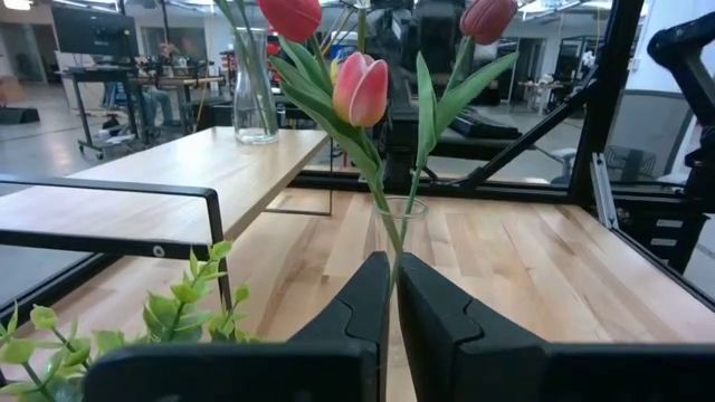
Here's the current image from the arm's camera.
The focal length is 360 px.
farther from camera: point x=439, y=350 or point x=124, y=329? Point x=124, y=329 lies farther out.
If you stretched a string from point x=496, y=283 straight to point x=103, y=120, how long would it be? Around 437.0 cm, point to point.
What's the camera's distance to point x=496, y=283? Close to 48.1 cm.
From where this photo was taken, how far away is point x=472, y=317? 6.5 cm, roughly.
how far apart point x=439, y=350 and point x=288, y=141 Roughly 50.2 cm.
I want to know how far point x=288, y=141 is from the camera. About 53.8 cm.
Is point x=103, y=120 less than 230 cm from the camera? Yes or no? No.
distance camera point x=199, y=219 It's about 26.3 cm away.
